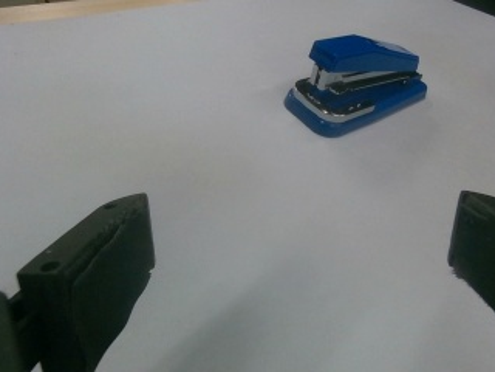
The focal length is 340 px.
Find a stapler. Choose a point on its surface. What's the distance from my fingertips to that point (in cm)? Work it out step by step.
Where the fingertips would meet: pixel (296, 208), depth ≈ 11.4 cm
Stapler: pixel (364, 82), depth ≈ 25.9 cm
Ahead = object depth - fingertip depth = 25.9 - 11.4 = 14.5 cm
Right of the fingertips ≈ 6.5 cm
Down from the fingertips ≈ -8.7 cm
Distance = sqrt(ahead^2 + right^2 + down^2) = sqrt(14.5^2 + 6.5^2 + (-8.7)^2) = 18.1 cm
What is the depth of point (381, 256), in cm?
18.1
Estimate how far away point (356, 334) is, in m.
0.150
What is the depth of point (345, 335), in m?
0.148
